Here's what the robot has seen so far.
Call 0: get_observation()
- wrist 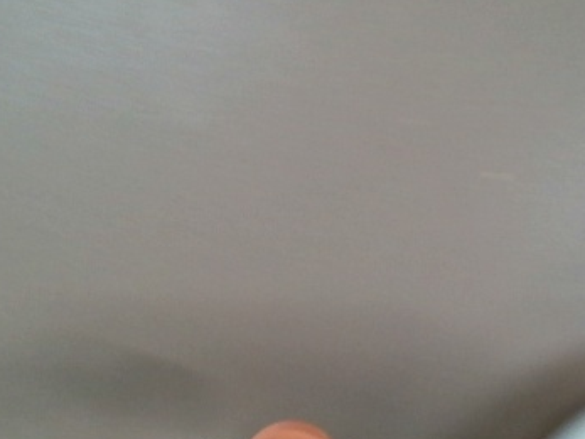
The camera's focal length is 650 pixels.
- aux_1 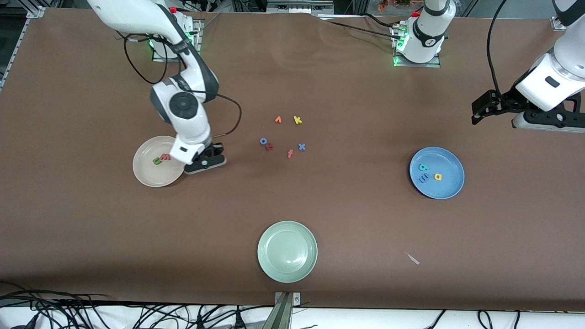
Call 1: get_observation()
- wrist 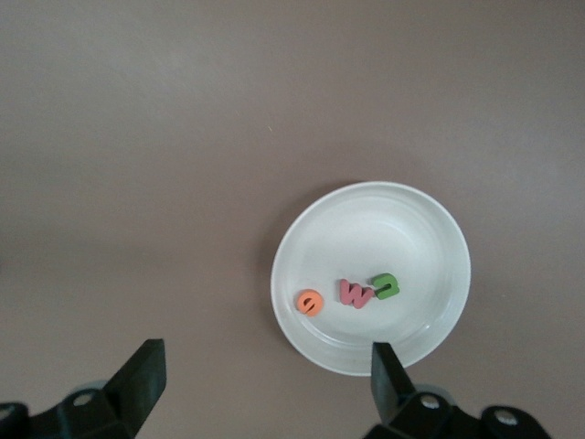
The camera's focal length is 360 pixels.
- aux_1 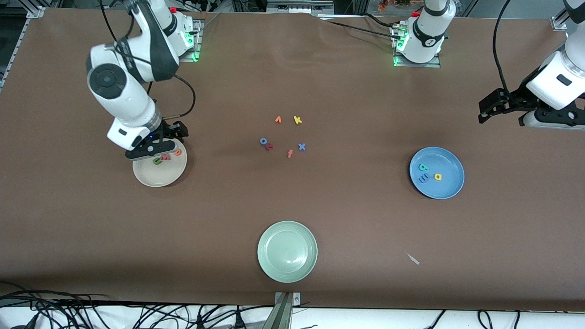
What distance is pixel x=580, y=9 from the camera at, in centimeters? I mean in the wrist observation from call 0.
21.5

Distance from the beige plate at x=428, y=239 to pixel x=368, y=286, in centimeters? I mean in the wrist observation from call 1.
7.8

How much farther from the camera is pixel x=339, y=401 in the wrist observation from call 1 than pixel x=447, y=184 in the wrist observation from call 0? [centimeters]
17.8

